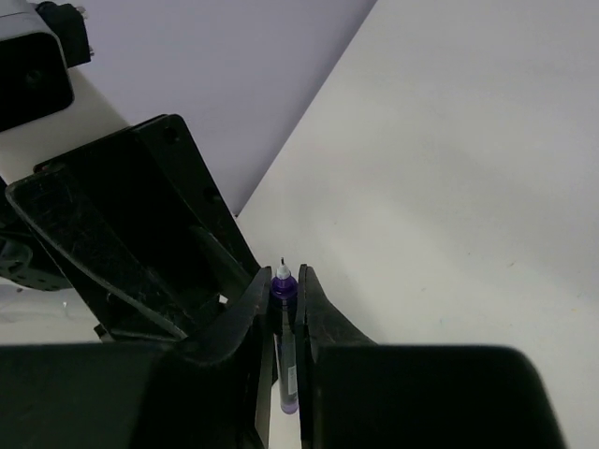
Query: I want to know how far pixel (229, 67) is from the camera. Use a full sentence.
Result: The distance from the camera to pixel (229, 67) comes out to 610 mm.
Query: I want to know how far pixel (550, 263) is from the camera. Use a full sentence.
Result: The distance from the camera to pixel (550, 263) comes out to 270 mm.
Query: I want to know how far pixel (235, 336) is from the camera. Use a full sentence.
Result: The distance from the camera to pixel (235, 336) comes out to 79 mm.
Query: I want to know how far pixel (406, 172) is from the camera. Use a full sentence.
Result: The distance from the camera to pixel (406, 172) comes out to 418 mm.
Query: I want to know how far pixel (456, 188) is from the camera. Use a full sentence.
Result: The distance from the camera to pixel (456, 188) comes out to 358 mm.
